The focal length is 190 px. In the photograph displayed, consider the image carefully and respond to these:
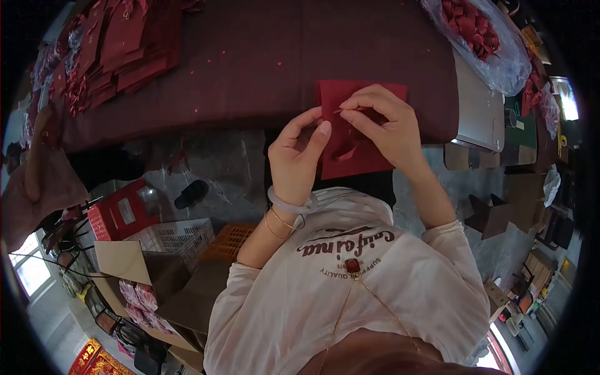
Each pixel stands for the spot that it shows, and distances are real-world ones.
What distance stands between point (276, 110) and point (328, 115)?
0.09 metres

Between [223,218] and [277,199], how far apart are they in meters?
1.09

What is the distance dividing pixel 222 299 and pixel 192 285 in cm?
58.3

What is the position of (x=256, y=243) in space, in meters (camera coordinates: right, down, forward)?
(-0.060, 0.083, 0.294)

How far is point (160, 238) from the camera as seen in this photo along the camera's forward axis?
1.25 meters

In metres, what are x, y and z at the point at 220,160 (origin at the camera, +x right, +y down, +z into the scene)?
(-0.434, -0.181, 1.056)

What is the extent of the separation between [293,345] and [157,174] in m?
1.42

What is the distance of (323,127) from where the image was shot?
0.22 metres

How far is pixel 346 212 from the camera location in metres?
0.38

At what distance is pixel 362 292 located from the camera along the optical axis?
0.19 meters

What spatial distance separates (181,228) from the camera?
1.23 meters

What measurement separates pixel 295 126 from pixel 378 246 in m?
0.20

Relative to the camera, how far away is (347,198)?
42.9cm

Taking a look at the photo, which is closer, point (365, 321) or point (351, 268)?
point (365, 321)

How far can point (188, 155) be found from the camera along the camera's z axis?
1066 mm

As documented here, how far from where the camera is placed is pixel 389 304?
16.5 cm

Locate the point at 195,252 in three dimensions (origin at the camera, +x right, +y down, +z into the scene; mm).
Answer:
(-549, 342, 924)

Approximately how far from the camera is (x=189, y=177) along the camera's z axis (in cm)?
111.0

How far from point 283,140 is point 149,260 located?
93.9 centimetres
